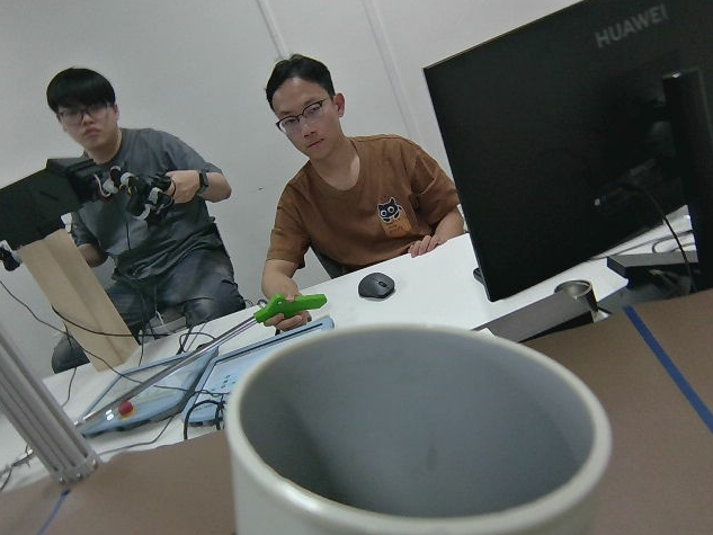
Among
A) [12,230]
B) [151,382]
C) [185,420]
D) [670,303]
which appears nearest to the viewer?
[670,303]

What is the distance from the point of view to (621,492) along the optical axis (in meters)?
0.426

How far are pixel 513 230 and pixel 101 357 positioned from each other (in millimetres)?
1246

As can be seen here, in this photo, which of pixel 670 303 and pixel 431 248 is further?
pixel 431 248

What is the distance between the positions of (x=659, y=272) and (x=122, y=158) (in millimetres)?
1644

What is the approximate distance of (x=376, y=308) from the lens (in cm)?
113.8

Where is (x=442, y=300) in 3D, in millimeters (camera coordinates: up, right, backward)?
(-66, 174, -1058)

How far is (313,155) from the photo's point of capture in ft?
4.722

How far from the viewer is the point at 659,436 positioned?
0.459 m

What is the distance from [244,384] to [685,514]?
0.409 metres

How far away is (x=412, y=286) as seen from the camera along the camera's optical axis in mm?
1169

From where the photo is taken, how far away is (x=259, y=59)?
2.322m

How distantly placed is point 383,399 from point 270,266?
52.67 inches

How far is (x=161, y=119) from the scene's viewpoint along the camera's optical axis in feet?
7.996

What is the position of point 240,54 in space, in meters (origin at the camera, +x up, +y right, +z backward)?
(0.949, -0.517, -2.317)

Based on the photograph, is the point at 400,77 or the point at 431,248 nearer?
the point at 431,248

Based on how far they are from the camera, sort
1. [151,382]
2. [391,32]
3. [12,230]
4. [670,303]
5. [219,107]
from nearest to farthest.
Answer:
1. [670,303]
2. [151,382]
3. [12,230]
4. [391,32]
5. [219,107]

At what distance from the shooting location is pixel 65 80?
164.6 cm

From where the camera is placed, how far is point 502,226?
2.155ft

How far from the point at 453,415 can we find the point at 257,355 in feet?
3.247

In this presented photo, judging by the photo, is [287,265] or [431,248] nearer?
[431,248]

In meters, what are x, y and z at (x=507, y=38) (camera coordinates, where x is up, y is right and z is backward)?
(0.257, 0.170, -0.584)

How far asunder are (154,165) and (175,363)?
0.841 meters
